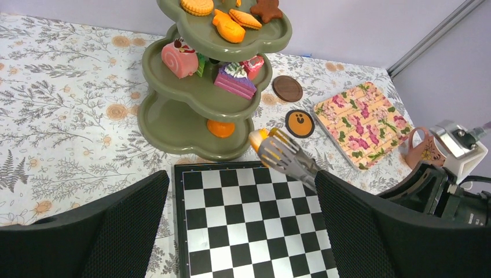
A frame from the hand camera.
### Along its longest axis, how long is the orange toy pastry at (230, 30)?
2.0 inches

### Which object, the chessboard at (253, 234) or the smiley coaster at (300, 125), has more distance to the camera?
the smiley coaster

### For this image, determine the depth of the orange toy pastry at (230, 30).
13.1 inches

